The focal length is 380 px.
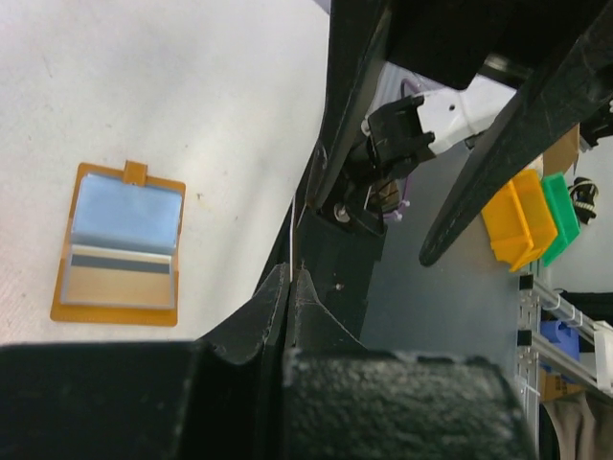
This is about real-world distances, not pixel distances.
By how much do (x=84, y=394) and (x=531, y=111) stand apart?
0.412ft

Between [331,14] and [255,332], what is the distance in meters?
0.100

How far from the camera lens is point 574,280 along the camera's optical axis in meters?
2.223

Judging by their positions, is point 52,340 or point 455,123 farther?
point 455,123

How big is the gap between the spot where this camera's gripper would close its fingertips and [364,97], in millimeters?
74

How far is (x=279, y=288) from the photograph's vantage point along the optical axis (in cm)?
11.7

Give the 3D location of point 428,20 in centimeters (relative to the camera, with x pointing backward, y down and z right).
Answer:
(-14.0, -8.0, 4.7)

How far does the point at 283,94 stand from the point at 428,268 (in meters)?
0.355

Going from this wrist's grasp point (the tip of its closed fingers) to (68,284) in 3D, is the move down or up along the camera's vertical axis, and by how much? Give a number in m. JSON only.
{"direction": "down", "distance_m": 0.025}

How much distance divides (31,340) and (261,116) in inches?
14.00

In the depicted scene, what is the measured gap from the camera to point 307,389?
3.1 centimetres

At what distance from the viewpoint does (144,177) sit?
382mm

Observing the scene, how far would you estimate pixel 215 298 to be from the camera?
409mm

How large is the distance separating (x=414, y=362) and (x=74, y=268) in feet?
1.189

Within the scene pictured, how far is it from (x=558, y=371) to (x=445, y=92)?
0.680 metres

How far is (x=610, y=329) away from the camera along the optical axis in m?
0.854

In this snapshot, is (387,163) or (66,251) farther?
(387,163)

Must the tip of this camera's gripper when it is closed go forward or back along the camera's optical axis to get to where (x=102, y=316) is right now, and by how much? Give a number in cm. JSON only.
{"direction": "forward", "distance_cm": 17.1}

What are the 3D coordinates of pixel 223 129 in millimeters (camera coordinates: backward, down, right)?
(-465, -129, -100)

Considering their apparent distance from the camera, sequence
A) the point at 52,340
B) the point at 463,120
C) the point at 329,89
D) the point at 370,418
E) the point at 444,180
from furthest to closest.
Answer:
the point at 444,180 > the point at 463,120 > the point at 52,340 > the point at 329,89 > the point at 370,418

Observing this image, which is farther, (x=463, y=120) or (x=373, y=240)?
(x=373, y=240)

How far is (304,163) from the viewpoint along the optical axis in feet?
1.717

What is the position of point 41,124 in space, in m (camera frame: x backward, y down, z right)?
(-0.356, -0.105, -0.251)

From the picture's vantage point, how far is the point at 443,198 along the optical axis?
68.5cm

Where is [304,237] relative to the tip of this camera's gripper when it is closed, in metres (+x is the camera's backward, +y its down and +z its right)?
(-0.345, -0.013, 0.004)

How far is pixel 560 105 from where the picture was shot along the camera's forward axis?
0.348 ft

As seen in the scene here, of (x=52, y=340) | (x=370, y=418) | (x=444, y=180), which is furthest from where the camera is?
(x=444, y=180)
